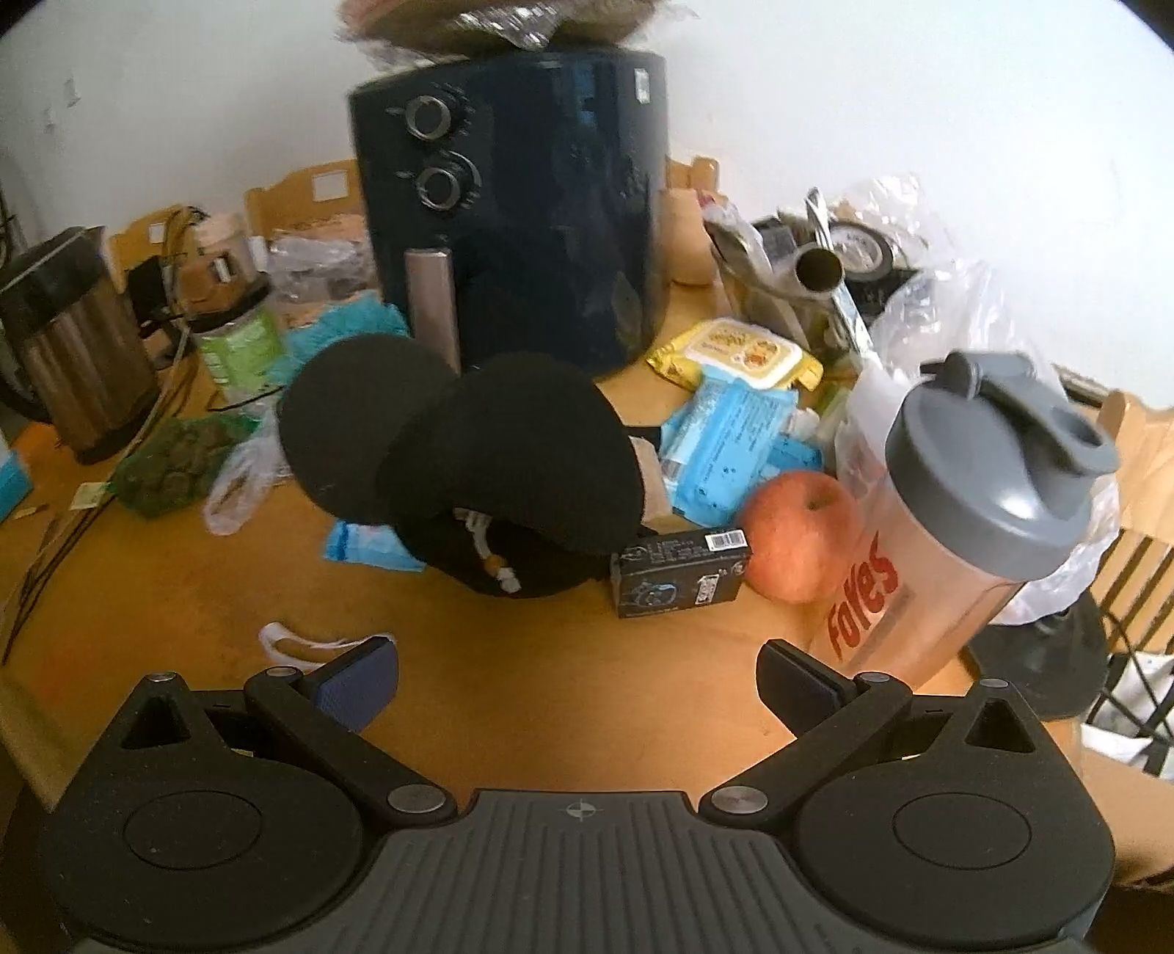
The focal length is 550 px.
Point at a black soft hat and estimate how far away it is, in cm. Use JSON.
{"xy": [507, 470], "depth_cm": 25.5}
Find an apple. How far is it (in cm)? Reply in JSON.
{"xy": [799, 535], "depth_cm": 27.3}
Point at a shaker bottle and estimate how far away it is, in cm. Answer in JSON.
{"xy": [976, 521], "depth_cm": 14.0}
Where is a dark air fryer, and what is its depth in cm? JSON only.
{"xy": [513, 191], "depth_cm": 31.9}
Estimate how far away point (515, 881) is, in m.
0.045
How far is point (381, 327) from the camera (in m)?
0.385
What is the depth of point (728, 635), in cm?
29.5
